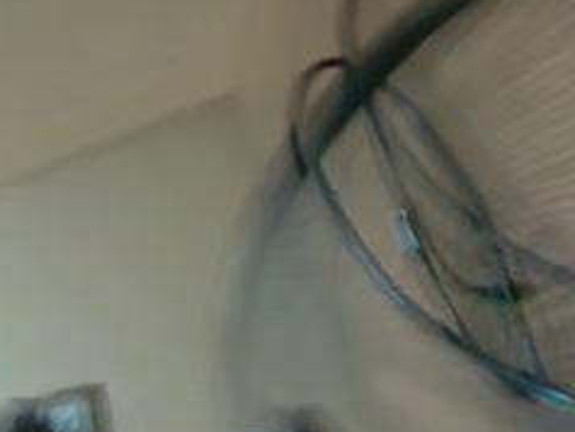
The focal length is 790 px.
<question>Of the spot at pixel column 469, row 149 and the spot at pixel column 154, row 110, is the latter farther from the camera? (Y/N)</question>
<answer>Y</answer>
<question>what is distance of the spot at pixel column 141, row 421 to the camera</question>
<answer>1088 mm</answer>
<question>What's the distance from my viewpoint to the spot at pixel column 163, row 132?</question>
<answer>1107 mm</answer>
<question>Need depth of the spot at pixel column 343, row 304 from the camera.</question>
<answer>845 mm</answer>
